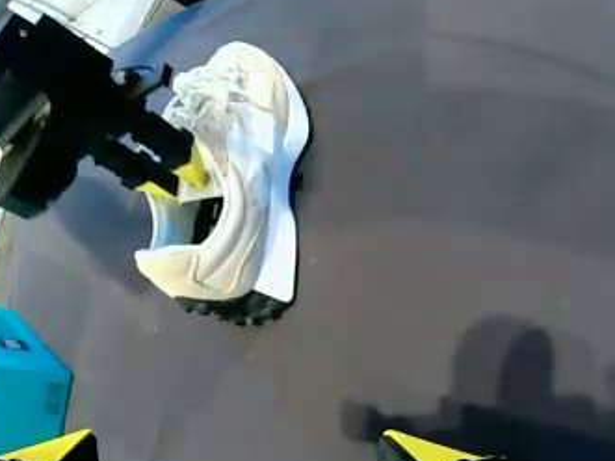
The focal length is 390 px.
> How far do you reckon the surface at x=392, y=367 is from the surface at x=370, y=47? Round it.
The distance is about 0.29 meters.
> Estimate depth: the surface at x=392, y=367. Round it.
0.26 meters or so.
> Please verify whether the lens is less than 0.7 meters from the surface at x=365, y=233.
Yes
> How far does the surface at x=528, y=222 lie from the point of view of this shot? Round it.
It's about 0.24 meters away.
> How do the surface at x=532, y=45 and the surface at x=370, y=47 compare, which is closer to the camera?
The surface at x=532, y=45, by the look of it.
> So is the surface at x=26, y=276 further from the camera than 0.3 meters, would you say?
Yes
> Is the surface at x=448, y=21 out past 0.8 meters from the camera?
No
